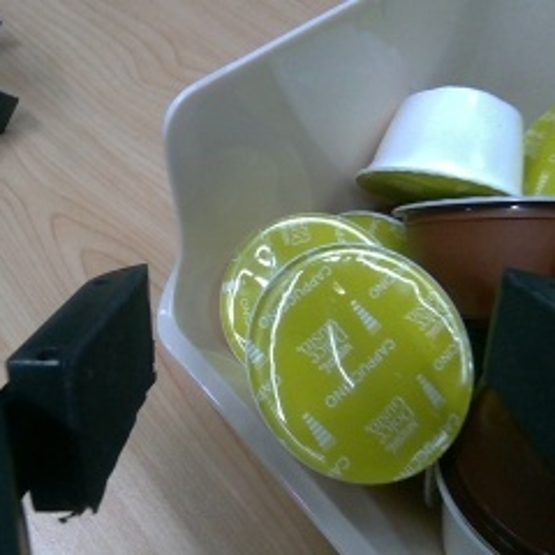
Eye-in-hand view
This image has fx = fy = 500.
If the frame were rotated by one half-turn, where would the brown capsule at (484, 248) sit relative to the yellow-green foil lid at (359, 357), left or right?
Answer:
left
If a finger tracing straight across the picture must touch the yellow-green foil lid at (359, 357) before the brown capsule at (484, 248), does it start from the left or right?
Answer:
left
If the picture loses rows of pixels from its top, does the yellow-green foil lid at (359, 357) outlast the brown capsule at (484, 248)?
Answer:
yes
